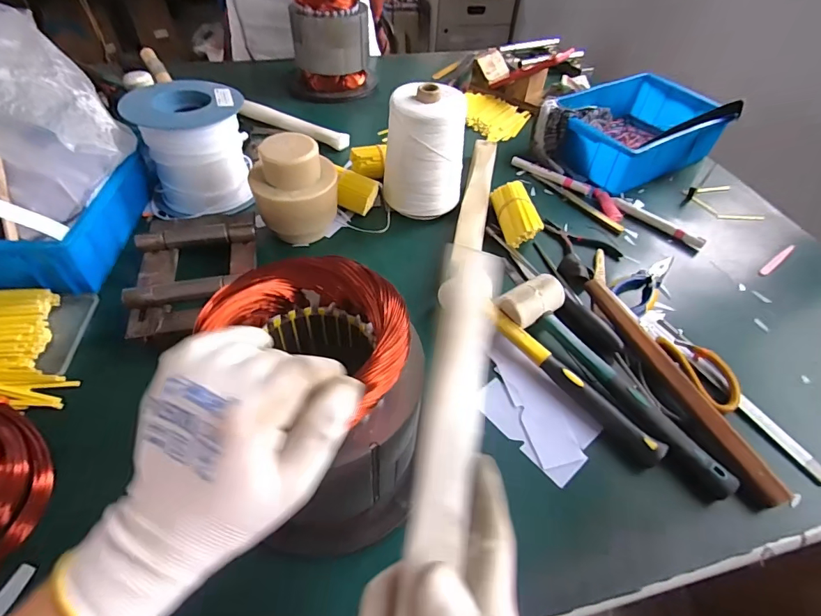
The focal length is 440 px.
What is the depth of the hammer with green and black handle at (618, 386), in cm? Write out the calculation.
Endpoints: (501, 296), (716, 499)
Real span: about 31.4 cm
Span in pixels = sqrt((716 - 501)^2 + (499 - 296)^2) = 296 px
Depth = focal length * real span / span in pixels = 440 * 31.4 / 296 = 46.7 cm
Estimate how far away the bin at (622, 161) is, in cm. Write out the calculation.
Endpoints: (556, 157), (718, 104)
Real span: about 30.8 cm
Span in pixels = sqrt((718 - 556)^2 + (157 - 104)^2) = 170 px
Depth = focal length * real span / span in pixels = 440 * 30.8 / 170 = 79.7 cm
